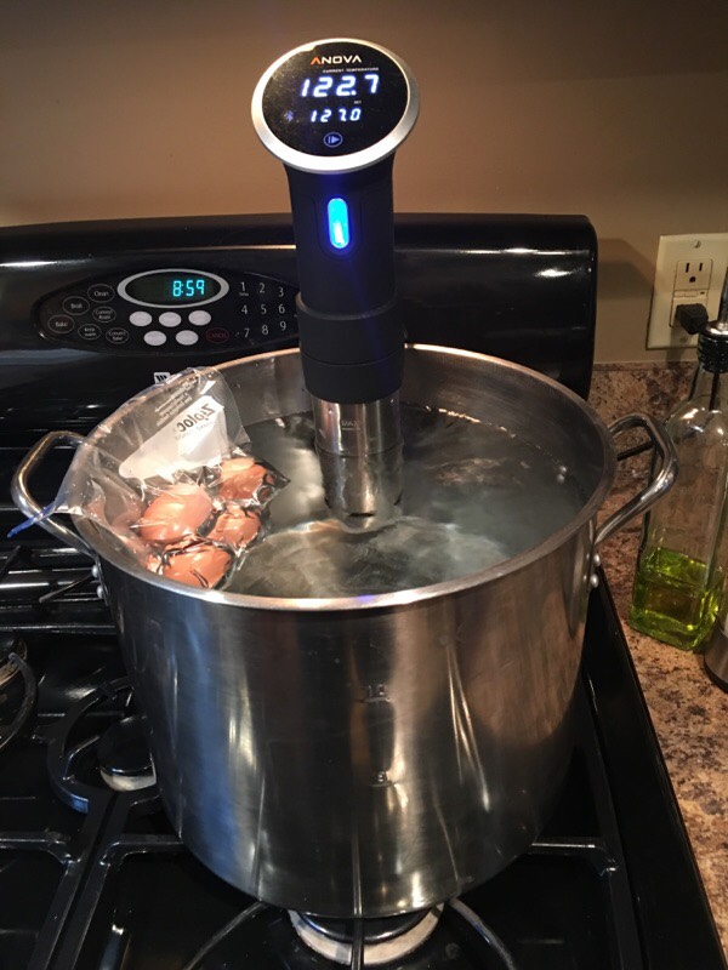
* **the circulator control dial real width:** 90 millimetres
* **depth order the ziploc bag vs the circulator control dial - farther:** the ziploc bag
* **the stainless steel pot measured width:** 336 millimetres
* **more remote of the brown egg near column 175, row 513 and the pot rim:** the brown egg
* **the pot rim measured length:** 267 millimetres
